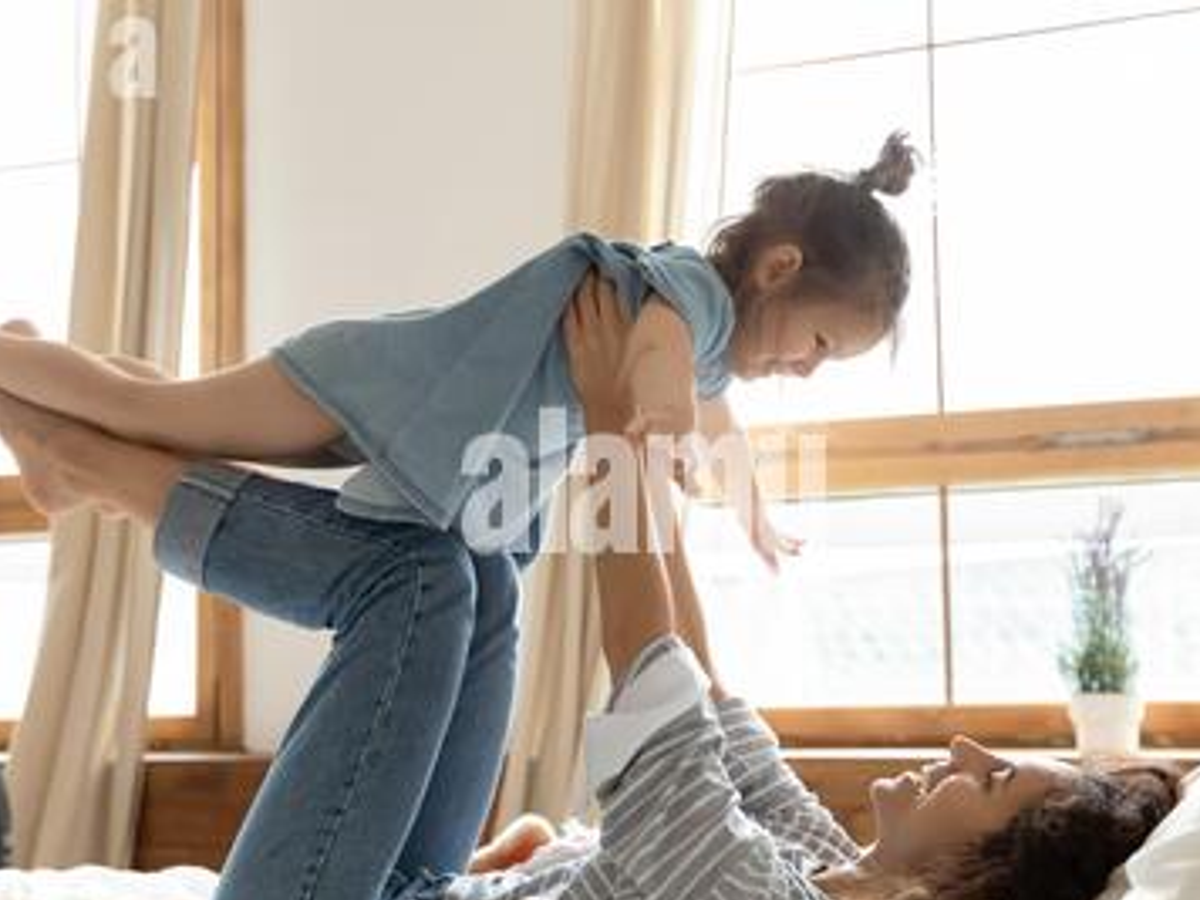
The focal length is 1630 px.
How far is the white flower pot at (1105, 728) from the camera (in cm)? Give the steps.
Opposite edges: (1068, 714), (1143, 714)
Physical span: about 11.3 cm
Span in pixels = 1143 - 1068 = 75 px
Distance = focal length * physical span / span in pixels = 1630 * 11.3 / 75 = 245.6 cm
